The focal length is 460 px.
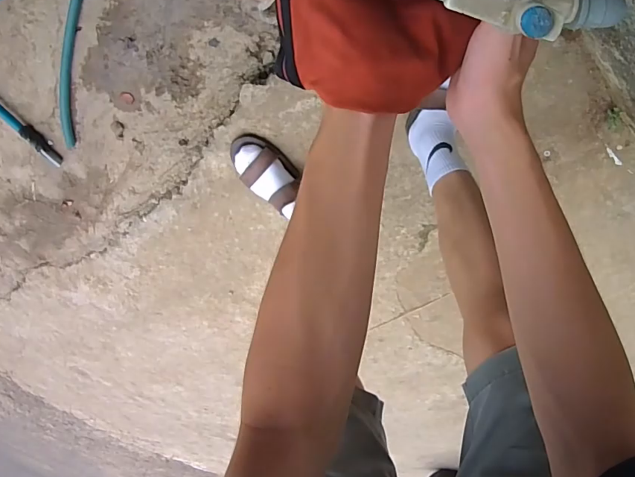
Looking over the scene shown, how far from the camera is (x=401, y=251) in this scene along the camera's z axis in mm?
1080

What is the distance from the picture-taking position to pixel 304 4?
0.26 m

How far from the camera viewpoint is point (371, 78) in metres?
0.27

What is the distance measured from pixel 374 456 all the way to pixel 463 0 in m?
0.50

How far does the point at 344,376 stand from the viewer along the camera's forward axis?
283mm

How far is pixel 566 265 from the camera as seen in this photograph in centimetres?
25.8

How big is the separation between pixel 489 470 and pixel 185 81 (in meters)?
0.83

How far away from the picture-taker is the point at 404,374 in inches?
59.05

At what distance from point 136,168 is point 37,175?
0.30 meters

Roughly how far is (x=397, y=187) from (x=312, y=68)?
0.67 meters

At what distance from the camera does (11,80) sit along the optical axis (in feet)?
2.68

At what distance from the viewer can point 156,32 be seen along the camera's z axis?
2.522ft

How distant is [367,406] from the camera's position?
579 mm

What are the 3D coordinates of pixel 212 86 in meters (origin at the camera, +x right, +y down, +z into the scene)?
(-0.210, -0.292, 0.843)

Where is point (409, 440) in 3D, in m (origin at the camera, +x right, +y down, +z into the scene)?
(0.386, 0.902, 1.867)

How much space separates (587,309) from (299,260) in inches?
7.35

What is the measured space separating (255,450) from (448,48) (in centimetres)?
28.5

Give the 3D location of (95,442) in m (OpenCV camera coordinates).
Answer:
(-1.414, 1.245, 2.393)
